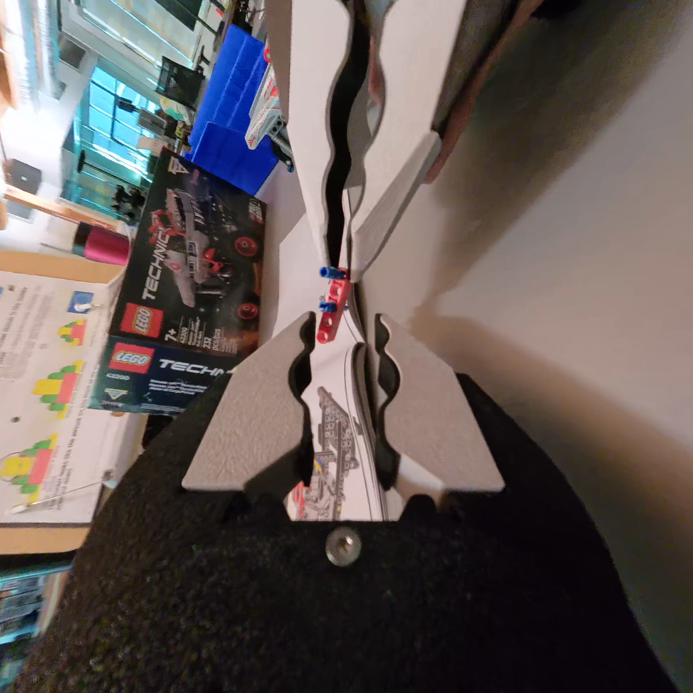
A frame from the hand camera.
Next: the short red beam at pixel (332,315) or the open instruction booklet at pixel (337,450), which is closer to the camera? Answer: The short red beam.
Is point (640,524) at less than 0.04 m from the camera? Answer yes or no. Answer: No.
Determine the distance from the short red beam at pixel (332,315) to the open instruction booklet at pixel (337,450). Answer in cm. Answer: 9.5 cm.
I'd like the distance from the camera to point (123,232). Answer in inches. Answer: 74.8 in.
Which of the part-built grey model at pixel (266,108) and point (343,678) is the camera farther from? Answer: The part-built grey model at pixel (266,108).
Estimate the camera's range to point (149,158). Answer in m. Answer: 4.946 m.
